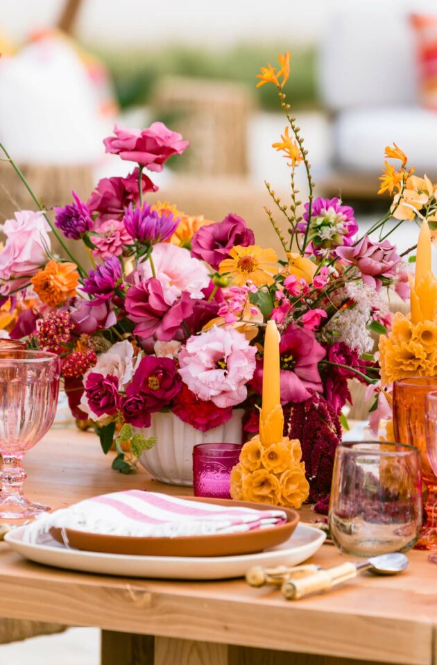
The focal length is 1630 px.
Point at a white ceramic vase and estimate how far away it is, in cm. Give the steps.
Location: (182, 445)
Edge pixels: (141, 463), (241, 420)
Size in the image = sqrt((241 - 141)^2 + (463 - 420)^2) = 109 px
Real size ≈ 12.1 cm
Depth = focal length * real size / size in the image = 1630 * 12.1 / 109 = 180.9 cm
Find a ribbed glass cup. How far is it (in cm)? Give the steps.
Location: (376, 498)
Edge pixels: (370, 556), (379, 442)
Size in the image = sqrt((379 - 370)^2 + (556 - 442)^2) = 114 px
Real size ≈ 10.3 cm
Depth = focal length * real size / size in the image = 1630 * 10.3 / 114 = 147.3 cm
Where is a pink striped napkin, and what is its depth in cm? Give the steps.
Location: (153, 516)
Edge pixels: (30, 525), (284, 516)
Size in the image = sqrt((284 - 30)^2 + (525 - 516)^2) = 254 px
Real size ≈ 22.9 cm
Depth = focal length * real size / size in the image = 1630 * 22.9 / 254 = 147.0 cm
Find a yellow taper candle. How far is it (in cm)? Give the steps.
Location: (272, 389)
Edge pixels: (269, 443), (272, 320)
Size in the image = sqrt((272 - 269)^2 + (443 - 320)^2) = 123 px
Real size ≈ 12.3 cm
Depth = focal length * real size / size in the image = 1630 * 12.3 / 123 = 163.0 cm
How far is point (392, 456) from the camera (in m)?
1.457
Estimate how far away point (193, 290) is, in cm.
177.7
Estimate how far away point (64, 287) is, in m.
1.822
